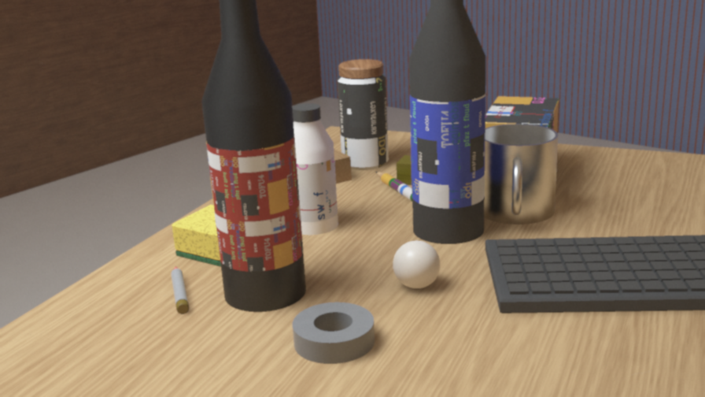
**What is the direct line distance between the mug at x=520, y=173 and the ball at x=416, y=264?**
about 17.5cm

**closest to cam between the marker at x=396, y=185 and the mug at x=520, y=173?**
the mug

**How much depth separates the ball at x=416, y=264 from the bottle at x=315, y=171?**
about 12.9cm

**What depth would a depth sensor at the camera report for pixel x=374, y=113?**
about 104.4cm

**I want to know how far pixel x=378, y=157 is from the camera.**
about 106.7cm

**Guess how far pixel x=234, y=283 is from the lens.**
about 71.9cm

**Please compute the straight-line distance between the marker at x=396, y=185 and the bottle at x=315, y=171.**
about 15.9cm

